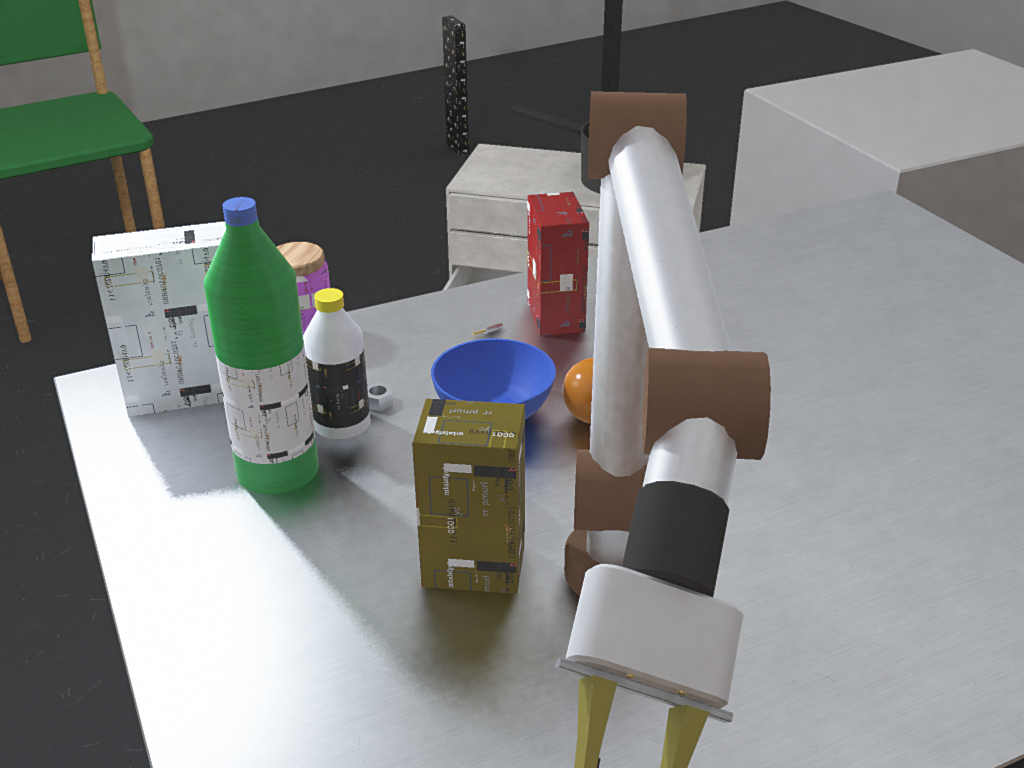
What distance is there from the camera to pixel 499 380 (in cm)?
137.2

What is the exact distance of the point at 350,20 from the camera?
4426 mm

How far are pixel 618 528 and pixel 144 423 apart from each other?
59.6cm

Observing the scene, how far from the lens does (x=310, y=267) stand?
140.1 centimetres

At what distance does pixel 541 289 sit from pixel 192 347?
0.426 metres

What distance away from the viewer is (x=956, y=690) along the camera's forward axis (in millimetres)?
989

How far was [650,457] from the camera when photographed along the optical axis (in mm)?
769

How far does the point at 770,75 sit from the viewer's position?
15.088 feet

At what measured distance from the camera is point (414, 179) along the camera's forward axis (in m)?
3.761

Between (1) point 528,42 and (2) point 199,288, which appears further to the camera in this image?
(1) point 528,42

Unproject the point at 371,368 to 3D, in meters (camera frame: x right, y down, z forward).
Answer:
(-0.172, -0.019, 1.419)

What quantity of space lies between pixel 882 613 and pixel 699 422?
0.424 meters

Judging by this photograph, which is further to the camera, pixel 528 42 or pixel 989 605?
pixel 528 42

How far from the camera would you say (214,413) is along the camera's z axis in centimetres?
134.0

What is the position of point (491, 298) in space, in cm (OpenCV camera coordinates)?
(-2.8, -11.5, 156.4)

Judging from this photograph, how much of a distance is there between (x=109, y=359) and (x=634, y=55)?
110.06 inches

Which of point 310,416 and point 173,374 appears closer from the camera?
point 310,416

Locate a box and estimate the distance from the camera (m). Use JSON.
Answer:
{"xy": [470, 494], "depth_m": 1.029}
